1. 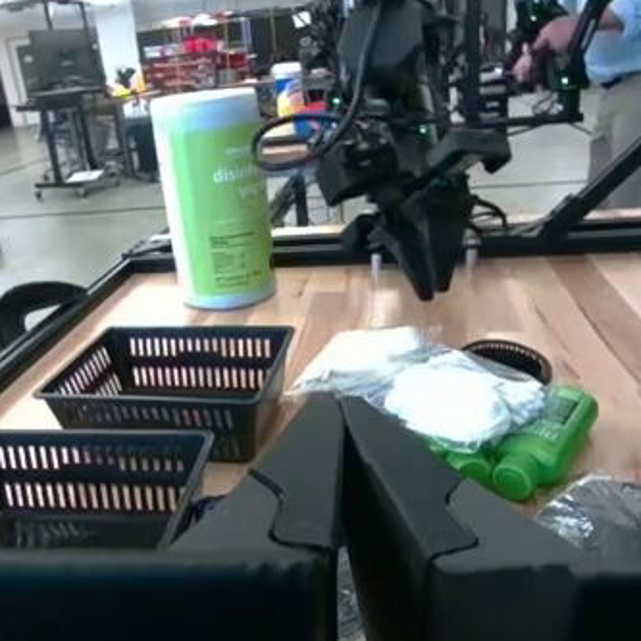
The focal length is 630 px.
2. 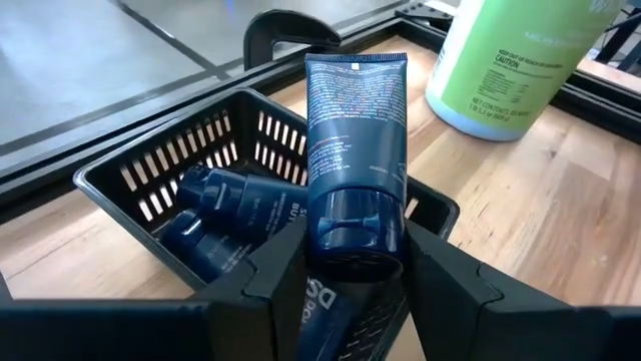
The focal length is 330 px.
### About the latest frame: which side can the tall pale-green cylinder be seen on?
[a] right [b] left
a

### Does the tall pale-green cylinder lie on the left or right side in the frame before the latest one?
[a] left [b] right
a

